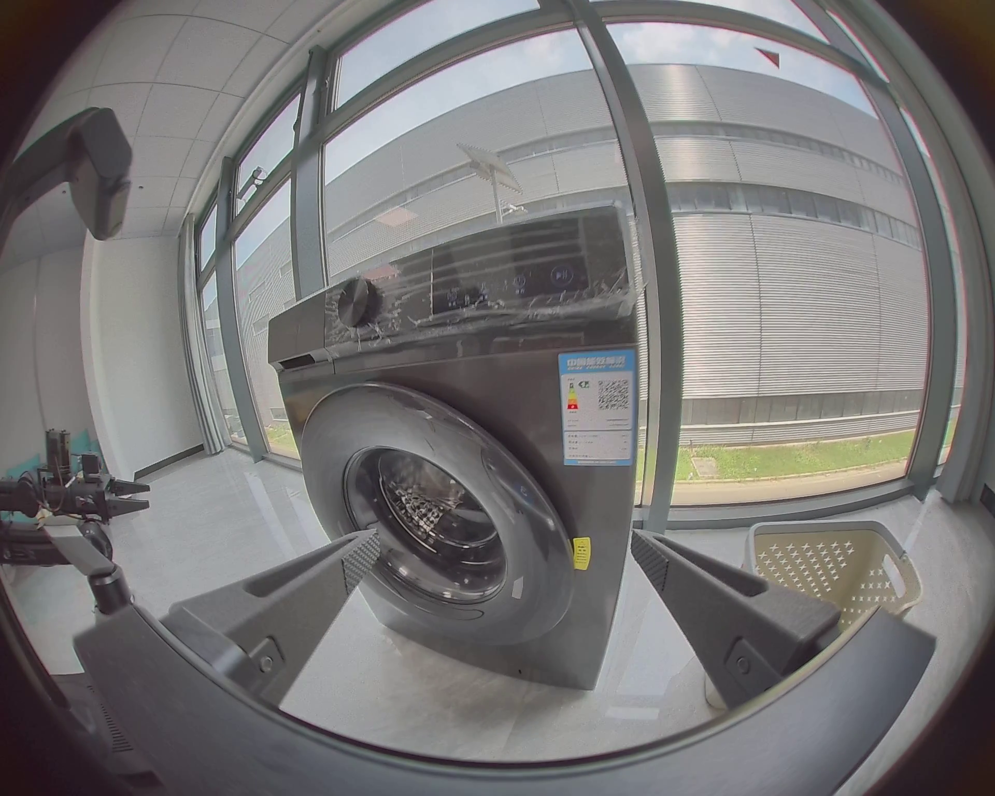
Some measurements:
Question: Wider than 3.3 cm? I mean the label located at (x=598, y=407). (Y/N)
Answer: Y.

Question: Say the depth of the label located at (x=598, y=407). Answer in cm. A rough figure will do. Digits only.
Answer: 23

